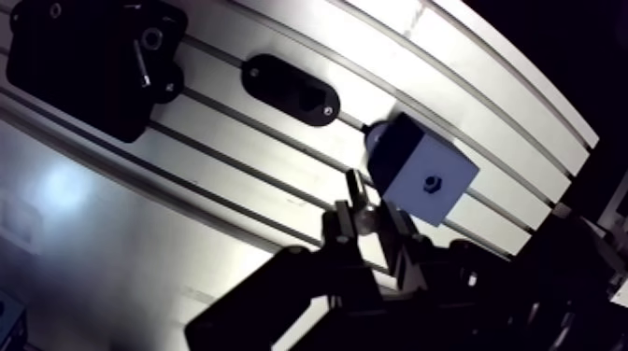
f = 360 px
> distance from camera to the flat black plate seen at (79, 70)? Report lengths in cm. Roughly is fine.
About 32 cm.
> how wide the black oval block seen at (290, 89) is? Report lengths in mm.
It's about 45 mm across.
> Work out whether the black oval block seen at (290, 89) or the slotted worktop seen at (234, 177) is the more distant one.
The slotted worktop is the more distant one.
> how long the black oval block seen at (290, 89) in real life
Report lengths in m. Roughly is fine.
Somewhere around 0.11 m.
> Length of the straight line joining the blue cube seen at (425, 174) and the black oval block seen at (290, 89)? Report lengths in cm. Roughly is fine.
That's roughly 15 cm.
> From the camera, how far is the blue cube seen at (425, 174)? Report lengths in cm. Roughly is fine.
Roughly 32 cm from the viewpoint.
